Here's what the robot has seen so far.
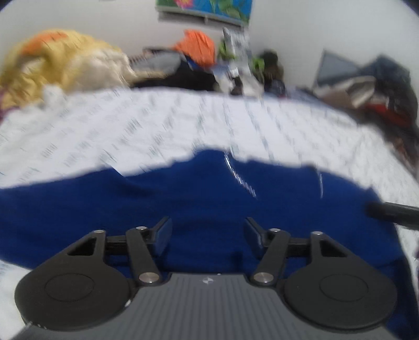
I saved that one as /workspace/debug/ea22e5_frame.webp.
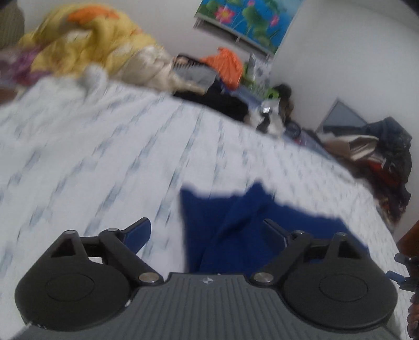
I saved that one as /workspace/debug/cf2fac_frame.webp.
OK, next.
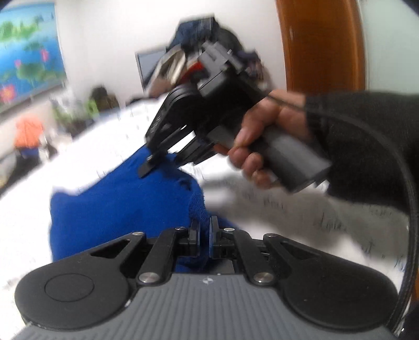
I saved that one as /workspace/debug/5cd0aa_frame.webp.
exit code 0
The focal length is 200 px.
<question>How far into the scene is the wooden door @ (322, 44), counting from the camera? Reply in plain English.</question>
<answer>The distance from the camera to the wooden door @ (322, 44) is 1380 mm.</answer>
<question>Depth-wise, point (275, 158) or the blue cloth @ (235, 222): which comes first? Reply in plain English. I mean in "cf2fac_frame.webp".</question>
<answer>Comparing how far point (275, 158) and the blue cloth @ (235, 222) are from the camera, the nearer is the blue cloth @ (235, 222).</answer>
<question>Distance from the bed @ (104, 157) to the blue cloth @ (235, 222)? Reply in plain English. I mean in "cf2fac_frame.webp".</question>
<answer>The straight-line distance between the blue cloth @ (235, 222) and the bed @ (104, 157) is 209 mm.</answer>
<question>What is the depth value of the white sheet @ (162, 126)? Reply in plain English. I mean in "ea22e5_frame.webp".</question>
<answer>The white sheet @ (162, 126) lies at roughly 362 mm from the camera.</answer>
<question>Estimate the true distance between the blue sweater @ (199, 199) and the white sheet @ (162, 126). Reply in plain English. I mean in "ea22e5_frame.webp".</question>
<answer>Straight-line distance, the blue sweater @ (199, 199) to the white sheet @ (162, 126): 201 mm.</answer>
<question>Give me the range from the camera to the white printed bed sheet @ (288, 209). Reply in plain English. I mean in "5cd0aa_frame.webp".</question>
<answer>Seen from the camera, the white printed bed sheet @ (288, 209) lies at a depth of 206 mm.</answer>
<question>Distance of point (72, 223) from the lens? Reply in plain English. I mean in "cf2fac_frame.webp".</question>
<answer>The camera is separated from point (72, 223) by 165 mm.</answer>
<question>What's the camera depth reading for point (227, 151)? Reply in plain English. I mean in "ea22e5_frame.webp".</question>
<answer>Measured from the camera, point (227, 151) is 318 mm away.</answer>
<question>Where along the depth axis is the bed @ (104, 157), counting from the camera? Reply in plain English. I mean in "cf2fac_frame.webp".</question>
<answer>Relative to the camera, the bed @ (104, 157) sits at a depth of 258 mm.</answer>
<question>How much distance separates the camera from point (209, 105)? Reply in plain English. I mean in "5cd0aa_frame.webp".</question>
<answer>Relative to the camera, point (209, 105) sits at a depth of 175 mm.</answer>
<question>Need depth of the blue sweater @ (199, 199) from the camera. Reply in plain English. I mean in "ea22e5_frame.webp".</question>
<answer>The z-distance from the camera to the blue sweater @ (199, 199) is 223 mm.</answer>
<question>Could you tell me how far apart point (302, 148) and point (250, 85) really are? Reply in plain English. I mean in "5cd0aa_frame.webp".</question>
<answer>The vector from point (302, 148) to point (250, 85) has a length of 73 mm.</answer>
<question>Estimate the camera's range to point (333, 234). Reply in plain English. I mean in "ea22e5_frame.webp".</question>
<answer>The distance between the lens and point (333, 234) is 205 mm.</answer>
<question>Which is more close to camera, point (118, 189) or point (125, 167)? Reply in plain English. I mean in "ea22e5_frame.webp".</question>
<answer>Looking at point (118, 189) and point (125, 167), what sits nearer the lens is point (118, 189).</answer>
